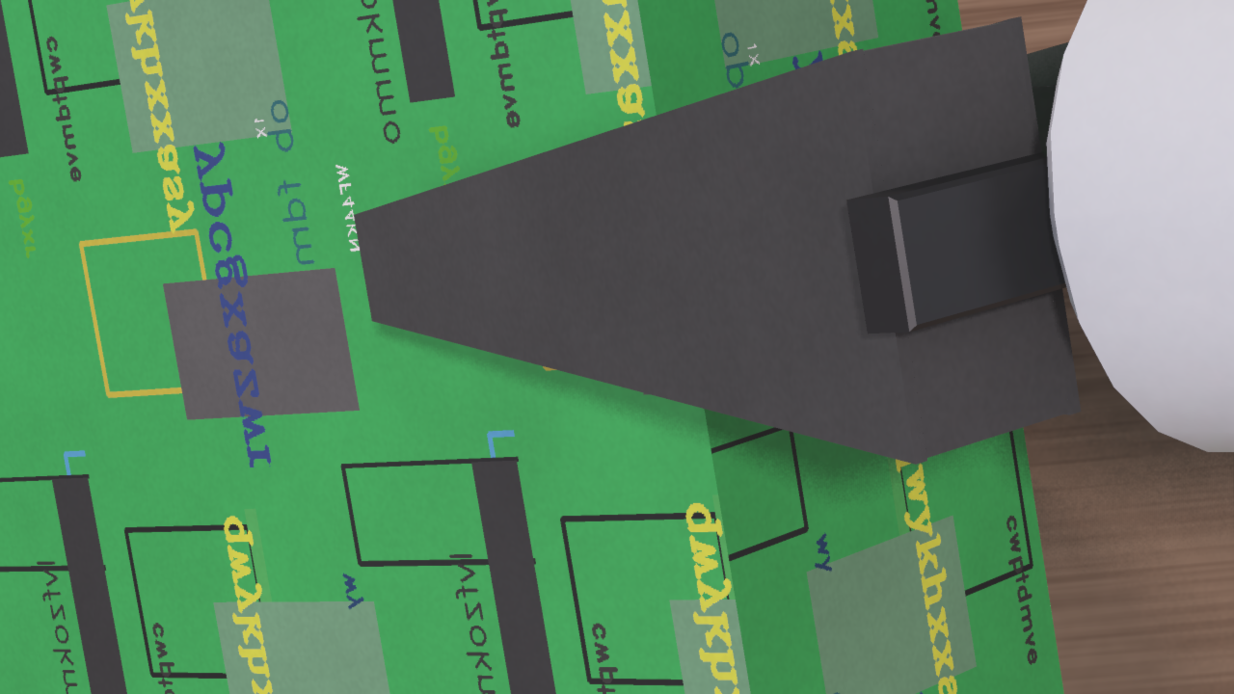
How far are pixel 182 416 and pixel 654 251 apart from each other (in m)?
0.120

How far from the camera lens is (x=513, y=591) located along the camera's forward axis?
42.4 cm

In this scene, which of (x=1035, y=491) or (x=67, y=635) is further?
(x=1035, y=491)

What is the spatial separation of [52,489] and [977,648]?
0.125 metres

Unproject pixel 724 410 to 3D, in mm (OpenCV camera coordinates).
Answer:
(10, 6, 347)

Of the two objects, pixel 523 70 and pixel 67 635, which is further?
pixel 67 635

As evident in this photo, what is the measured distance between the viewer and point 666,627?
409 mm

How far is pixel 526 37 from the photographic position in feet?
1.332

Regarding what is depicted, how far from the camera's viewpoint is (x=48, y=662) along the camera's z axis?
48.2cm

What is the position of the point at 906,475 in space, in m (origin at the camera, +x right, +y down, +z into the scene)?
(0.034, 0.015, 0.426)

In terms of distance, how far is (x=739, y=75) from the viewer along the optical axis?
407mm

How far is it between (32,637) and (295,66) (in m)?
0.098

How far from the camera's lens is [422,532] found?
0.432 metres

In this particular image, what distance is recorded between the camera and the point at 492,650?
1.404 ft

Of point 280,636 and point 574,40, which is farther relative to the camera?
point 280,636

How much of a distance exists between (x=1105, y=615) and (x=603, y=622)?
0.238m

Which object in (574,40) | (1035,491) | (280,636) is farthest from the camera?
(1035,491)

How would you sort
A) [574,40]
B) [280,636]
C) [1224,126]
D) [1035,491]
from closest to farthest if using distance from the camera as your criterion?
[1224,126]
[574,40]
[280,636]
[1035,491]

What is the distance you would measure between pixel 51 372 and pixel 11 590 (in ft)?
0.109

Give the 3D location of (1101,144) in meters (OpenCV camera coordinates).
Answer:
(0.042, -0.018, 0.315)

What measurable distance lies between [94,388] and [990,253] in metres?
0.177

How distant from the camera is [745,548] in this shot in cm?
40.4

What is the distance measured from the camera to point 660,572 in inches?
16.07
